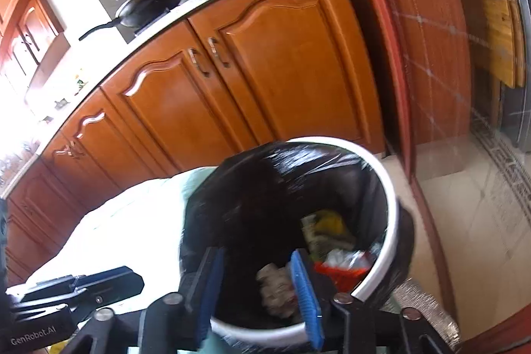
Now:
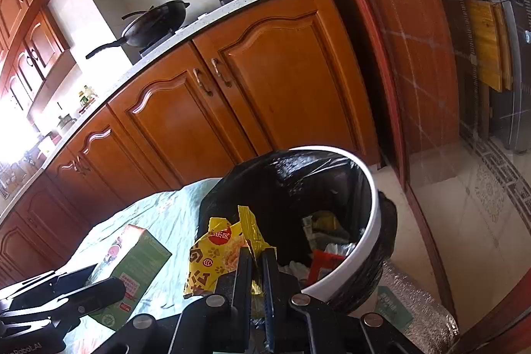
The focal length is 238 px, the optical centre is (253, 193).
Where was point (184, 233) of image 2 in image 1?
[171, 232]
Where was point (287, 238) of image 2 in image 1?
[285, 238]
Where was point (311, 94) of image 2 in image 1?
[314, 76]
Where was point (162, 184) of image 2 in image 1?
[158, 169]
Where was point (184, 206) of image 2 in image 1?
[176, 198]
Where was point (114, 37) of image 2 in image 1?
[109, 18]
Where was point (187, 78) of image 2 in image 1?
[183, 58]
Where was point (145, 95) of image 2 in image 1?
[139, 76]
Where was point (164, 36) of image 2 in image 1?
[159, 15]
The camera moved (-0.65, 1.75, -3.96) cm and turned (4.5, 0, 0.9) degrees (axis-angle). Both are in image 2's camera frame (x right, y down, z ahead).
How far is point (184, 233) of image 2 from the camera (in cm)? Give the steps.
In image 1: (171, 232)
Lens distortion: small
Corrected for the turn = (171, 232) rotated by (-4.5, 0, -0.9) degrees = (170, 253)
Shift in y = 253 - 233 = 20 px
Pixels from centre = 253 - 193 = 60 px
Depth = (focal length * move down - pixels from centre * move ahead) / shift = (238 * 1.75 - 60 * (-3.96)) / 20 = (416.5 - (-237.6)) / 20 = 654.1 / 20 = 32.7 cm
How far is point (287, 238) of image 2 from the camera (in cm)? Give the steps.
In image 1: (285, 238)
Lens distortion: small
Corrected for the turn = (285, 238) rotated by (-4.5, 0, -0.9) degrees = (286, 257)
Shift in y = 257 - 238 = 19 px
Pixels from centre = 257 - 193 = 64 px
Depth = (focal length * move down - pixels from centre * move ahead) / shift = (238 * 1.75 - 64 * (-3.96)) / 19 = (416.5 - (-253.44)) / 19 = 669.94 / 19 = 35.3 cm
